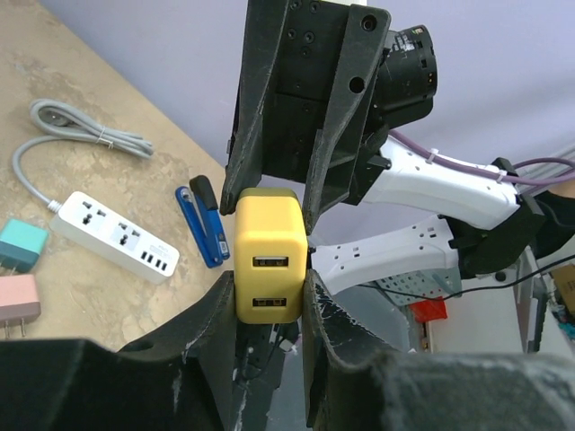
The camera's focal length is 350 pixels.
Input: If the photo were cut vertically halfway between the yellow plug and the teal adapter, would the yellow plug be on the left or right piece?
Output: Right
Input: Pulling a string tight with the teal adapter as the anchor and the yellow plug as the far end, which way does it stretch in the image, left or right?
Output: Right
Input: If they were exactly equal in size, which would fill more of the frame: the teal adapter or the yellow plug?
Output: The yellow plug
